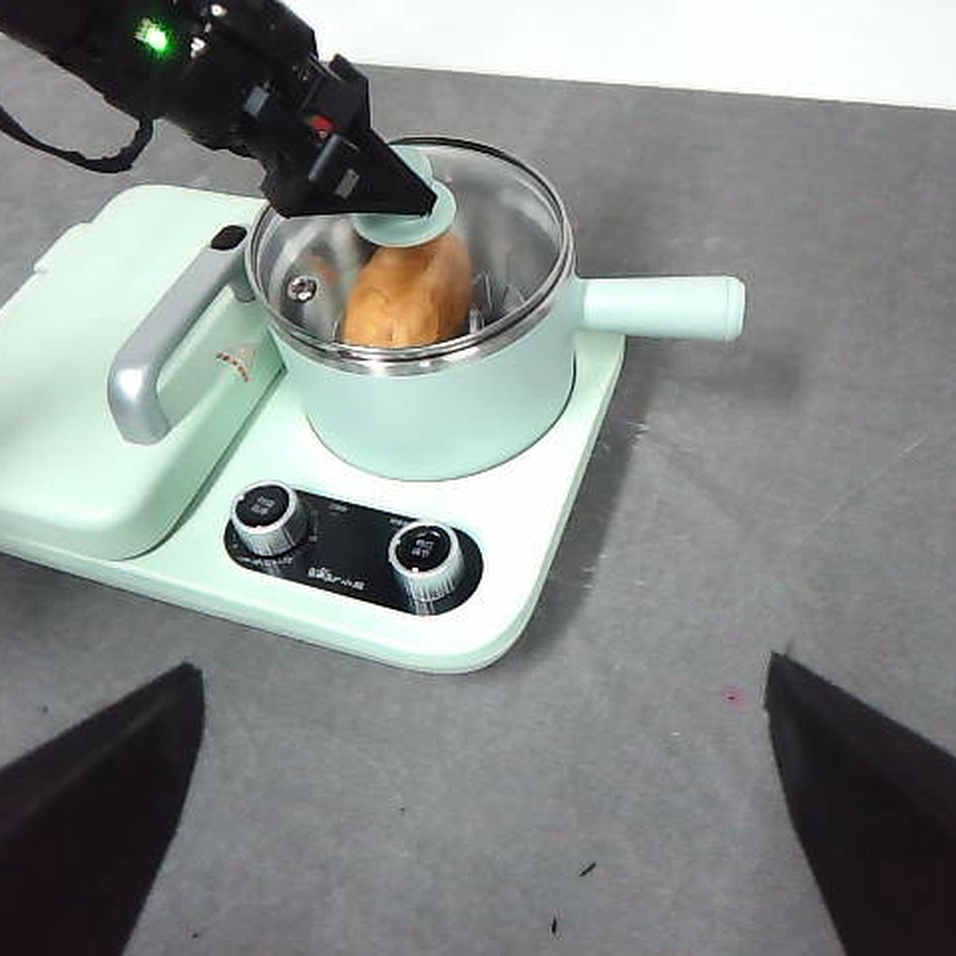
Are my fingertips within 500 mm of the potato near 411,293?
yes
